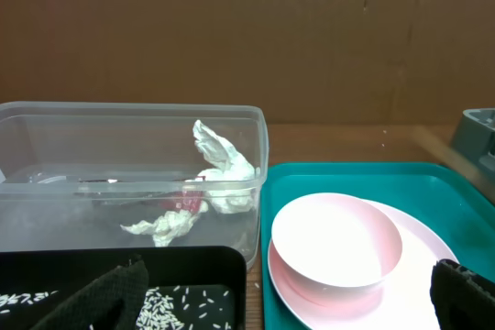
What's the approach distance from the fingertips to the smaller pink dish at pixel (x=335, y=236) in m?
0.181 meters
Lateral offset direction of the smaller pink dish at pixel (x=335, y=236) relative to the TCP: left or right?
right
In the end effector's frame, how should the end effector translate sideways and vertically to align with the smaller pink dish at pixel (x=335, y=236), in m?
0.048 meters to the right, 0.135 meters down
